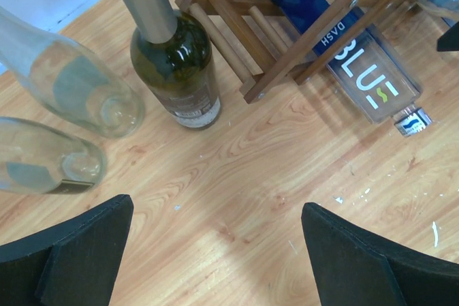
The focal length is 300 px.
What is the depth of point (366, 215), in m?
0.412
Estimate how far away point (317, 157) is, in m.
0.425
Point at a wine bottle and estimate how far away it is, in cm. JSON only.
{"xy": [10, 153], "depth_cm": 27.6}
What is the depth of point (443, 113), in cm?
41.8
